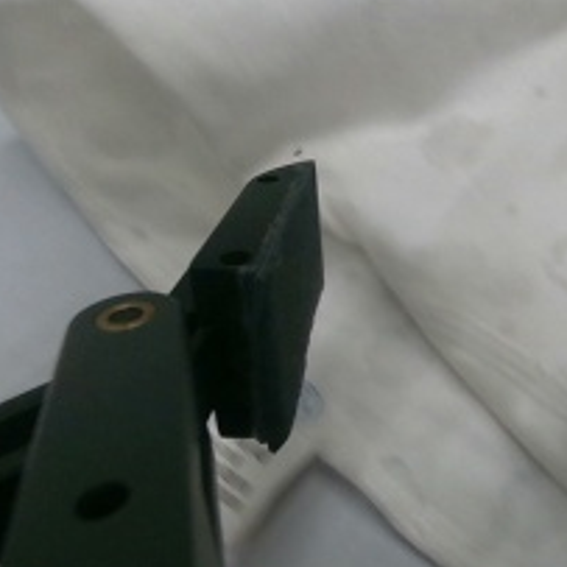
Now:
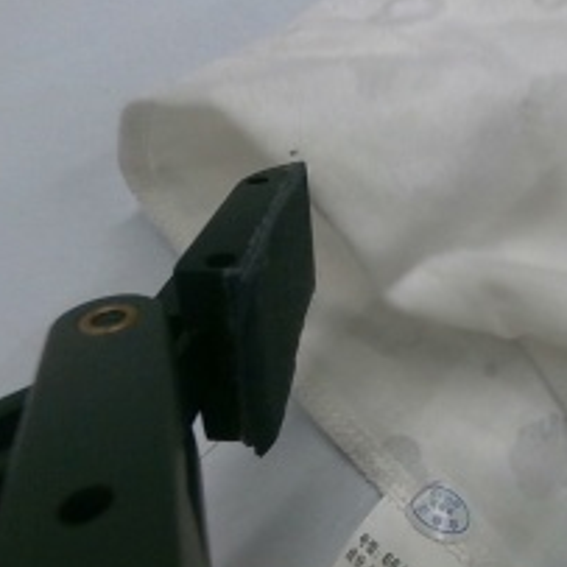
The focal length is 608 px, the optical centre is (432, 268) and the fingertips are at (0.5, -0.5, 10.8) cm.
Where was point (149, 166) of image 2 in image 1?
[18, 81]
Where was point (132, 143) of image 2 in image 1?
out of view
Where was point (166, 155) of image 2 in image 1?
[36, 68]
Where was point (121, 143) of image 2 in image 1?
out of view
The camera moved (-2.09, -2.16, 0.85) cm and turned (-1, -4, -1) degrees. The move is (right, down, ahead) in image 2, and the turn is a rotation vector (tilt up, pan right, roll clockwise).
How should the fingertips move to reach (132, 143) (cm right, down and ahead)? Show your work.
In image 1: out of view, so can't triangulate
Depth ≈ 12.9 cm
Right of the camera = (x - centre x) · depth / focal length = (132 - 432) · 12.9 / 608 = -6.4 cm
Down from the camera = (y - centre y) · depth / focal length = (143 - 268) · 12.9 / 608 = -2.7 cm
From the fingertips = (right, down, depth) - fingertips = (-6.4, -2.7, 12.9) - (0.5, -0.5, 10.8) = (-6.9, -2.2, 2.1) cm
Is that point where the fingertips would close? no
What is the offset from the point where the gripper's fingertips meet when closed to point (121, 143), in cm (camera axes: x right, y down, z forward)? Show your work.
In image 1: out of view, so can't triangulate
Depth ≈ 12.9 cm
Right of the camera = (x - centre x) · depth / focal length = (121 - 432) · 12.9 / 608 = -6.6 cm
Down from the camera = (y - centre y) · depth / focal length = (143 - 268) · 12.9 / 608 = -2.7 cm
From the fingertips = (right, down, depth) - fingertips = (-6.6, -2.7, 12.9) - (0.5, -0.5, 10.8) = (-7.1, -2.2, 2.1) cm
Is that point where the fingertips would close? no
